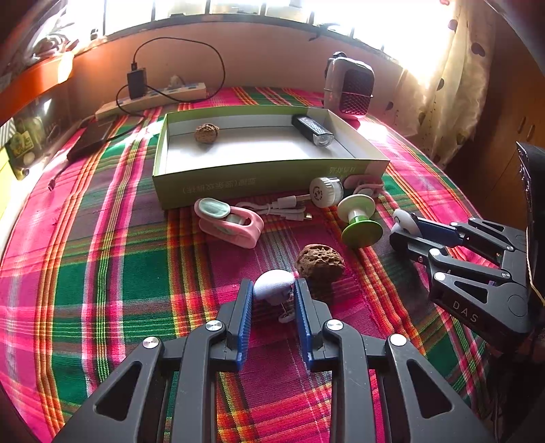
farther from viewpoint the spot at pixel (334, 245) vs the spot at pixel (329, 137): The spot at pixel (329, 137)
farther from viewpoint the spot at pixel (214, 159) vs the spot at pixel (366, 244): The spot at pixel (214, 159)
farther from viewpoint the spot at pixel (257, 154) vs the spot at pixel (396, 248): The spot at pixel (257, 154)
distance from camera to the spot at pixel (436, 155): 62 centimeters
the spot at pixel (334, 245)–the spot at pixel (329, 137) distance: 16 centimeters
